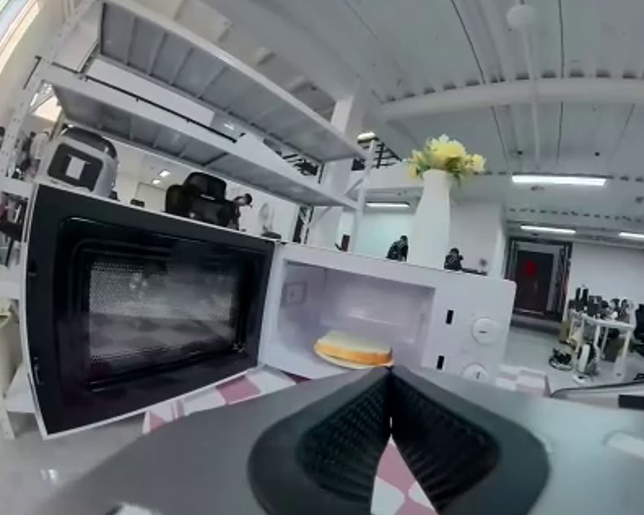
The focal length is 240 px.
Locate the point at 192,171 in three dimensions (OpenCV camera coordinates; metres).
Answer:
(-0.882, -0.552, 1.582)

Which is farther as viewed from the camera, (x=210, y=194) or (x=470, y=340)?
(x=210, y=194)

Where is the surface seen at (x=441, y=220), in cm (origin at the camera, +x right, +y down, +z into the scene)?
(26.6, -8.5, 50.2)

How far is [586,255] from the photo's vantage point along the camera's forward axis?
10.636 ft

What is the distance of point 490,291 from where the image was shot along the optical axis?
0.303 m

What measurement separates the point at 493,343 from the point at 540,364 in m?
3.694

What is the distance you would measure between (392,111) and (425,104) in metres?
0.403

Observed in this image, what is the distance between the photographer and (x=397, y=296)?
2.062 ft

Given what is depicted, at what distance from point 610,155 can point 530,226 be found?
94.66 inches

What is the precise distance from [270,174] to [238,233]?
113.9cm

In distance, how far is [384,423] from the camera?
0.096 m

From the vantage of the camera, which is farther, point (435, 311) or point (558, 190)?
point (558, 190)

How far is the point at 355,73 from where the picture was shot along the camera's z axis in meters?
2.165

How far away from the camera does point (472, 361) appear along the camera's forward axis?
0.306 m

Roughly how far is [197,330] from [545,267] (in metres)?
5.856

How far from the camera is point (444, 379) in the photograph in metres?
0.087

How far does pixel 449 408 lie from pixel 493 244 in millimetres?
4745

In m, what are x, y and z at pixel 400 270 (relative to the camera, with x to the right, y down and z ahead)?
(0.126, 0.022, 0.382)

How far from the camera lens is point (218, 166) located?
1.479m

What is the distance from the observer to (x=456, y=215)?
4196 mm

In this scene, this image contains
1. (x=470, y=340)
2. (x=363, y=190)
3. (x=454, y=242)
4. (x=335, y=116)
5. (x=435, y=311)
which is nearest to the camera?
(x=470, y=340)

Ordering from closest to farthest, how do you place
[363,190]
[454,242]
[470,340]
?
[470,340], [363,190], [454,242]

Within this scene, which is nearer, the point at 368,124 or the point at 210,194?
the point at 210,194
